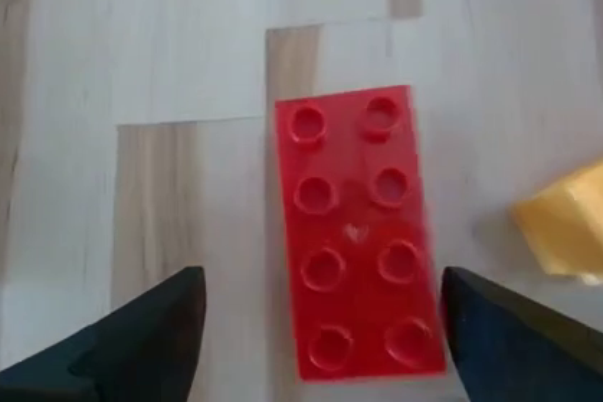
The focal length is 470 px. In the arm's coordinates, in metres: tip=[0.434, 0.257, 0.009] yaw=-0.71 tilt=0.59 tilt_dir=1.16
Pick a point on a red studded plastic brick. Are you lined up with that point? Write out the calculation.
Red studded plastic brick: at (359, 258)
Where the gripper would land: (327, 287)
Gap right in the picture ≈ 0.007 m
Gap up in the picture ≈ 0.005 m
Picture right, in the arm's axes = (cos(yaw), sin(yaw)) = (cos(-0.71), sin(-0.71)) = (0.758, -0.652)
Picture up, in the arm's axes = (-sin(yaw), cos(yaw)) = (0.652, 0.758)
Move = gap right × picture right + gap up × picture up = 0.007 × (0.758, -0.652) + 0.005 × (0.652, 0.758) = (0.009, -0.001) m
New position = tip + move = (0.434, 0.257) + (0.009, -0.001) = (0.443, 0.256) m
Distance to move = √(0.009² + (-0.001)²) = 0.009 m
Lined up (within 0.02 m)? 0.009 < 0.02, so yes
